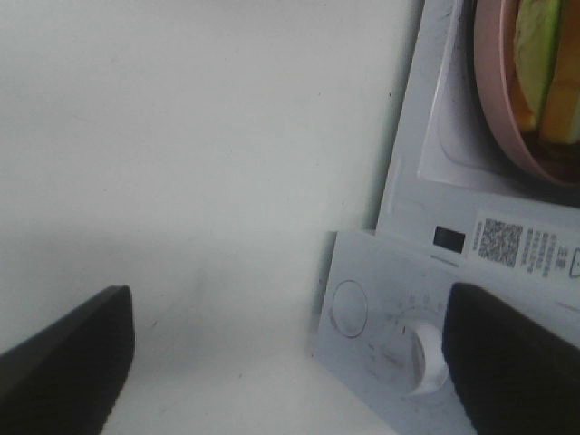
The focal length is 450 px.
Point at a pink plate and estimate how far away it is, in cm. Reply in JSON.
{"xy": [496, 15], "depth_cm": 27.4}
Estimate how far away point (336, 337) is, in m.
0.311
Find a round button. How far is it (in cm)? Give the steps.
Pixel: (349, 310)
Endpoints: (349, 281), (349, 337)
Apparent span = 337 - 281 = 56 px
Physical span ≈ 3.6 cm
Distance = focal length * physical span / apparent span = 450 * 3.6 / 56 = 28.9 cm
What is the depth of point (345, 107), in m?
0.327
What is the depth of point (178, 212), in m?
0.280
